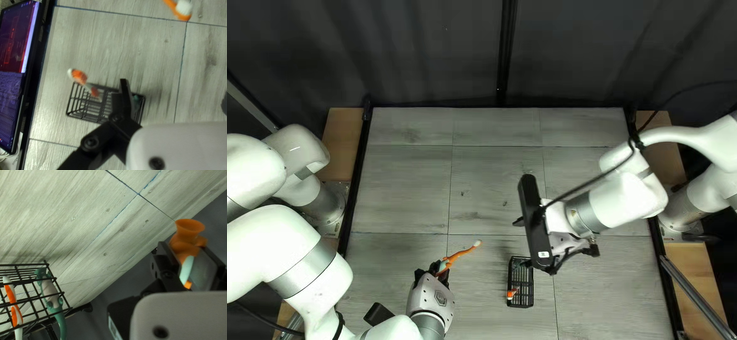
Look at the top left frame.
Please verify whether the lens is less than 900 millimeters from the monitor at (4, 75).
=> yes
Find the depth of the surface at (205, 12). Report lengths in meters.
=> 0.385 meters
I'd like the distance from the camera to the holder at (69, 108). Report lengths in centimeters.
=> 37.3 centimeters
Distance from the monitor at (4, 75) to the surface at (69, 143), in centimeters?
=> 23.9 centimeters
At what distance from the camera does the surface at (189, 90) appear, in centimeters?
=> 37.0 centimeters
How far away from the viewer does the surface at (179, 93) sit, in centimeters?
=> 37.0 centimeters
